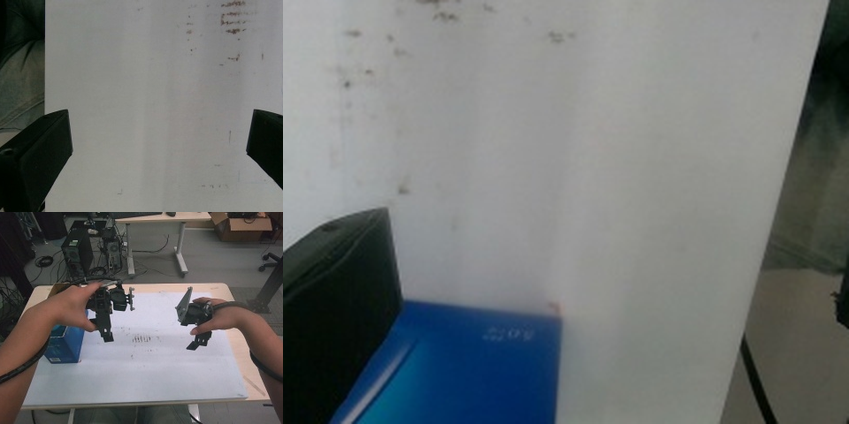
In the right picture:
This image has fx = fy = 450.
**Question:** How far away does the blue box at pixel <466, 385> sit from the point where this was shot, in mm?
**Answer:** 257

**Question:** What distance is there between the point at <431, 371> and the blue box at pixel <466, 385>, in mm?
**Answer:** 24

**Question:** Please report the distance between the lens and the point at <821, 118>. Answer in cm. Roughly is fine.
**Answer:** 43

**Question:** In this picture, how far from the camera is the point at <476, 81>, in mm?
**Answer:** 287

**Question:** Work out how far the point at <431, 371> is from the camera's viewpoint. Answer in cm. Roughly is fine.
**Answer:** 26

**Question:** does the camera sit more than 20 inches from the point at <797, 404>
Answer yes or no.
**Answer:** yes

